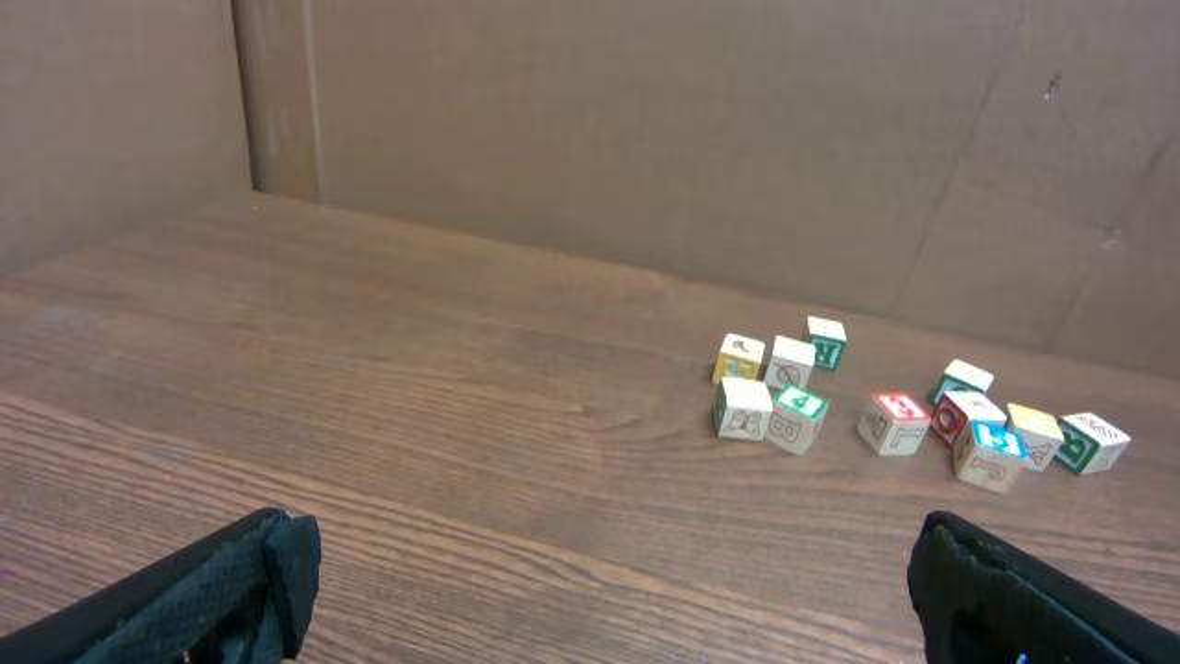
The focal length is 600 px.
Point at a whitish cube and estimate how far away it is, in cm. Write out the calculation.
Pixel: (989, 458)
Edges: (978, 486), (1000, 427)
Size in the image = sqrt((1000 - 978)^2 + (486 - 427)^2) = 63 px
Real size ≈ 4.1 cm
Depth = focal length * real size / size in the image = 600 * 4.1 / 63 = 39.0 cm
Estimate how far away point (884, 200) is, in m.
0.556
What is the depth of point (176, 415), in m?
0.353
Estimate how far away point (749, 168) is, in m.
0.575
